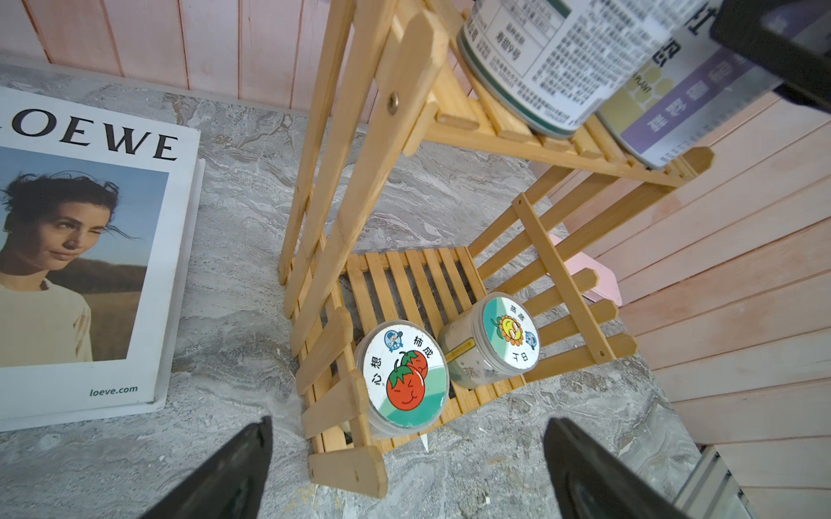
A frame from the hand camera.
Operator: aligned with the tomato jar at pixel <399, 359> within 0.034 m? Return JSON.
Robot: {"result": false}
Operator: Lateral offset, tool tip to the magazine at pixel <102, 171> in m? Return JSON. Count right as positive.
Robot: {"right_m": -0.278}
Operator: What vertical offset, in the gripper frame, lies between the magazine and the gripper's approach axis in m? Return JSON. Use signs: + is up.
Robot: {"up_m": 0.040}
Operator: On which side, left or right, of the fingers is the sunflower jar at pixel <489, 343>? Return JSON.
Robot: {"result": "right"}
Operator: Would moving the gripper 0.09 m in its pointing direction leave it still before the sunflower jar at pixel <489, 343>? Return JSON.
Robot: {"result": true}
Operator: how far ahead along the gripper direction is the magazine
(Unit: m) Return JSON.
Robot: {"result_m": 0.210}
